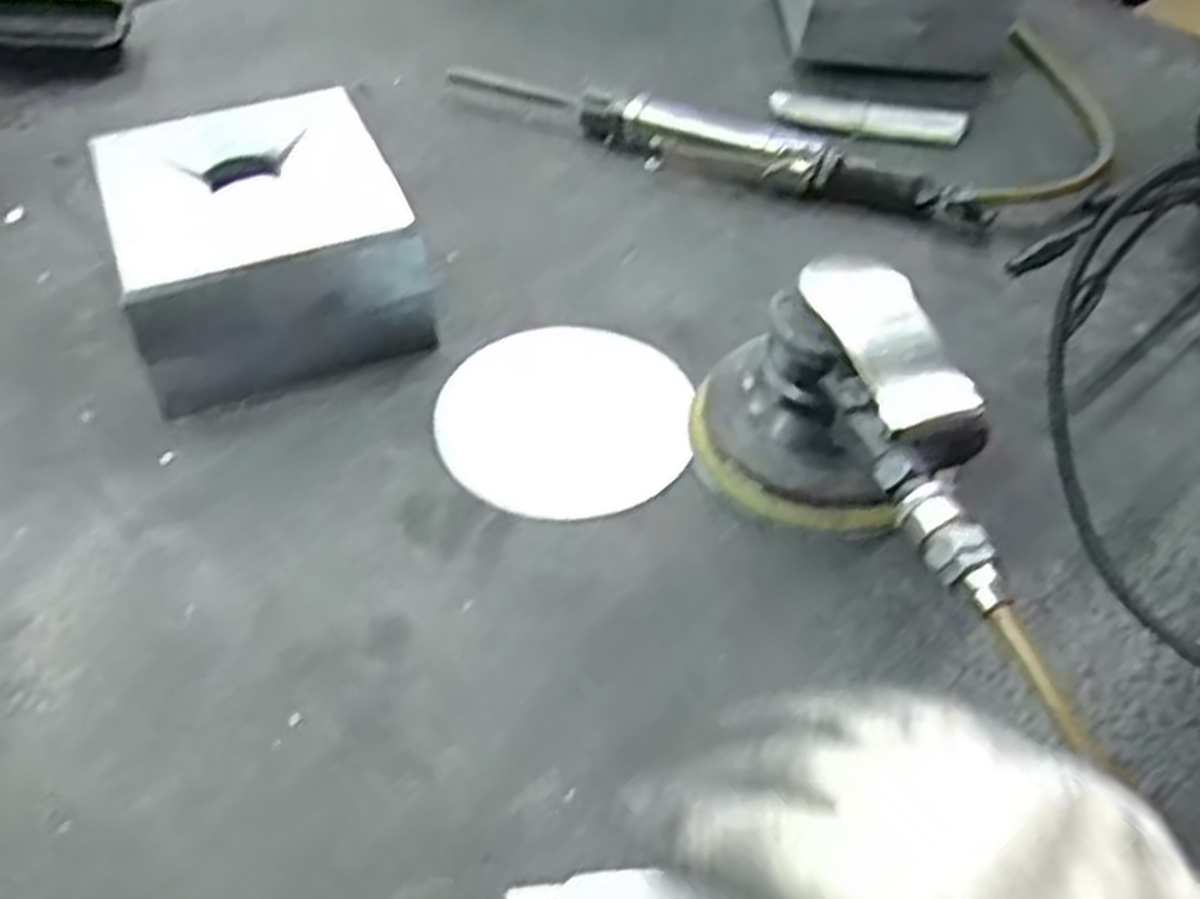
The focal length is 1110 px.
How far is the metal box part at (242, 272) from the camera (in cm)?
53.0
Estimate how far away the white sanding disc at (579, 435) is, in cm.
51.2
